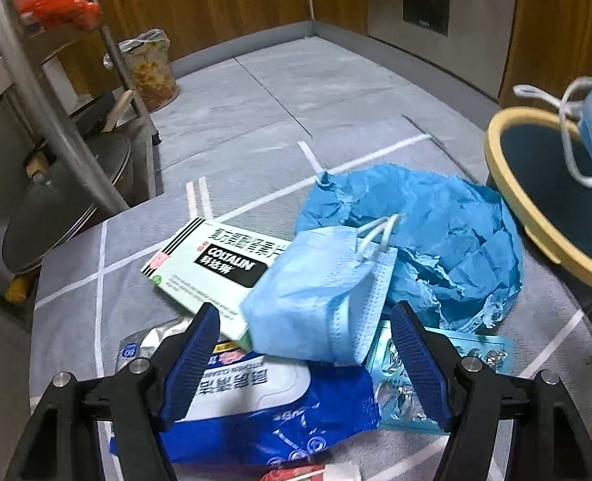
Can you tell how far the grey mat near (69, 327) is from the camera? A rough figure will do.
The grey mat near (69, 327) sits about 21 cm away.
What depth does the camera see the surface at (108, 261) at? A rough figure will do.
25 cm or so.
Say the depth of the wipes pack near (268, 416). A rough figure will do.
The depth is 12 cm.
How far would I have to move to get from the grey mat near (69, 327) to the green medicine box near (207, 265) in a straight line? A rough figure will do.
My estimate is 18 cm.
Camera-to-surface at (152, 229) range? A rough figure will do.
About 27 cm from the camera.
